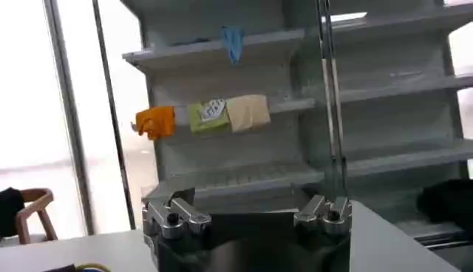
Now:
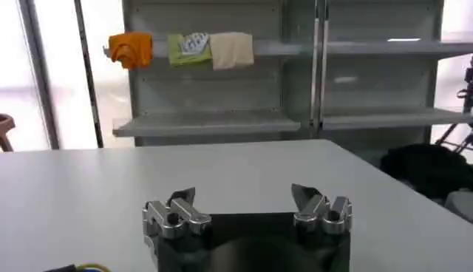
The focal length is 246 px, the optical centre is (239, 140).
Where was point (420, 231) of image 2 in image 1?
out of view
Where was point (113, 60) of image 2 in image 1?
[140, 134]
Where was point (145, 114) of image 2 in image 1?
[171, 176]
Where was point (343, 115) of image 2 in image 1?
[367, 158]
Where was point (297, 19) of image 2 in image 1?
[306, 74]
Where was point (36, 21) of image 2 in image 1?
[74, 102]
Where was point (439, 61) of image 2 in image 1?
[458, 92]
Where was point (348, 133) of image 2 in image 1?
[376, 175]
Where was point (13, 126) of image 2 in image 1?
[52, 199]
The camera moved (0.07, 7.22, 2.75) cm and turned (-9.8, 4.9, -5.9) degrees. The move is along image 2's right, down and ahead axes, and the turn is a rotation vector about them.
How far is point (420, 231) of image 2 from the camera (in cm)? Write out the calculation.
Same point in image 1: out of view, so can't triangulate
Depth by eye ≈ 27.9 cm
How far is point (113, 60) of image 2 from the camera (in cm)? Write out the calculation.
Same point in image 1: (140, 134)
Lens distortion: small
With the camera's turn undone = (140, 134) rotated by (9.8, -4.9, 5.9) degrees = (115, 78)
Parallax in y = 78 − 60 = 18 px
Pixels from centre = 78 − 140 = -62 px
Depth = (focal length × move down − pixels from centre × move ahead) / parallax = (246 × 7.22 − (-62) × 2.75) / 18 = (1776.12 − (-170.5)) / 18 = 1946.62 / 18 = 108.1 cm
